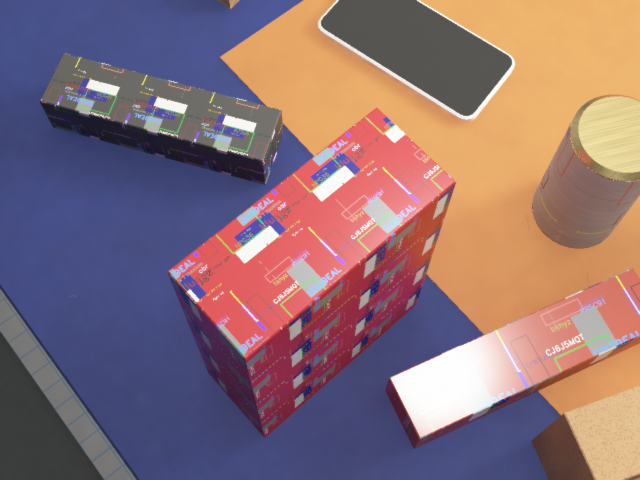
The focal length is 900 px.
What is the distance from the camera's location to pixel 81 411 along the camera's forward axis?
1270 millimetres

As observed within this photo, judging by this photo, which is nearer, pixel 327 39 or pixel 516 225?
pixel 516 225

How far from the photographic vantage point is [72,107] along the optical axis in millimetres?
693

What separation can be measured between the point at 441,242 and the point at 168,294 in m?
0.212

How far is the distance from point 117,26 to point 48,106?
0.115 m

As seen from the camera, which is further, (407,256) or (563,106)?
(563,106)

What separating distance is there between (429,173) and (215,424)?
262 mm

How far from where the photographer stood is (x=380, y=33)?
761 mm

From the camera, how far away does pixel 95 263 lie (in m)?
0.687

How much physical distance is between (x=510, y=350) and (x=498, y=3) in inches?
12.89

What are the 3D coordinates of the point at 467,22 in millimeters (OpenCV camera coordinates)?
(127, -188, 777)

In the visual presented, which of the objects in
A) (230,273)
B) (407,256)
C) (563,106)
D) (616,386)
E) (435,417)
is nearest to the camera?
(230,273)

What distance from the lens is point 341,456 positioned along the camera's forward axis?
0.631m

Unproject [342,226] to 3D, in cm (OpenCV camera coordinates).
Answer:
(1.2, -0.7, 47.6)

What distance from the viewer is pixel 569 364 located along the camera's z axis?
24.33 inches

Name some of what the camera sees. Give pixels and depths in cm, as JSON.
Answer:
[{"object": "box", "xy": [163, 118], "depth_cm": 69.0}]

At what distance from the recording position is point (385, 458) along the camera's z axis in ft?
2.069

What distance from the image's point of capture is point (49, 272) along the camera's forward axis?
683 mm
